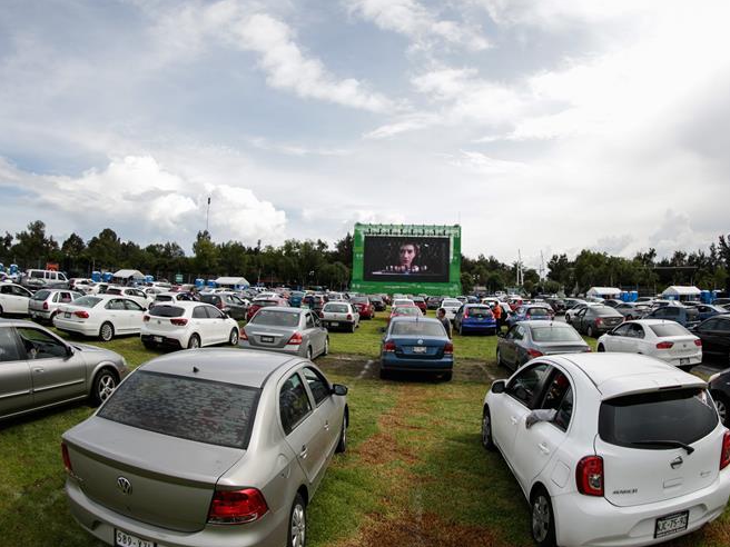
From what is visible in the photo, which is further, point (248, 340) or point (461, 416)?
point (248, 340)

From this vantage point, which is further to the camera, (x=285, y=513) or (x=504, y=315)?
(x=504, y=315)

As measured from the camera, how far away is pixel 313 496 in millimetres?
5243

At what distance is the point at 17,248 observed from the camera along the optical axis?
84.9 metres

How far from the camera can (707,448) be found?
4018mm

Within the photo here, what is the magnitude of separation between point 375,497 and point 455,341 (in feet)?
50.7

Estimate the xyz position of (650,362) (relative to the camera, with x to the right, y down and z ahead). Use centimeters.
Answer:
(292, 92, 489)

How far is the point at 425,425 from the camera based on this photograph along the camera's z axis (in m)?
8.18

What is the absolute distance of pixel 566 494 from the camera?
395cm

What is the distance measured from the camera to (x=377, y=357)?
1596cm

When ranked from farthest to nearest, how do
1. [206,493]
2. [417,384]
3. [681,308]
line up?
[681,308] → [417,384] → [206,493]

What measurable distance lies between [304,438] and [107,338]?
46.0 ft

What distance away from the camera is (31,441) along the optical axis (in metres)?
6.94

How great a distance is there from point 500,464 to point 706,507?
261 cm

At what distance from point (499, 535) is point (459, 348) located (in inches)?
545

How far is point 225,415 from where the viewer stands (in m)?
4.12

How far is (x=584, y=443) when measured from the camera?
13.1ft

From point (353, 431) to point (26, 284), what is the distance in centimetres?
4107

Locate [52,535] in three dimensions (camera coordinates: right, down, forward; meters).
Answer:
(-2.69, 2.28, 4.70)

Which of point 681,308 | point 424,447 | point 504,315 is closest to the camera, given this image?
point 424,447

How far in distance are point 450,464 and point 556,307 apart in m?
41.4

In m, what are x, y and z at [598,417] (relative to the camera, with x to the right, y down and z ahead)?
(1.95, 1.21, 4.05)

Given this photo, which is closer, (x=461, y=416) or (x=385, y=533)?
(x=385, y=533)
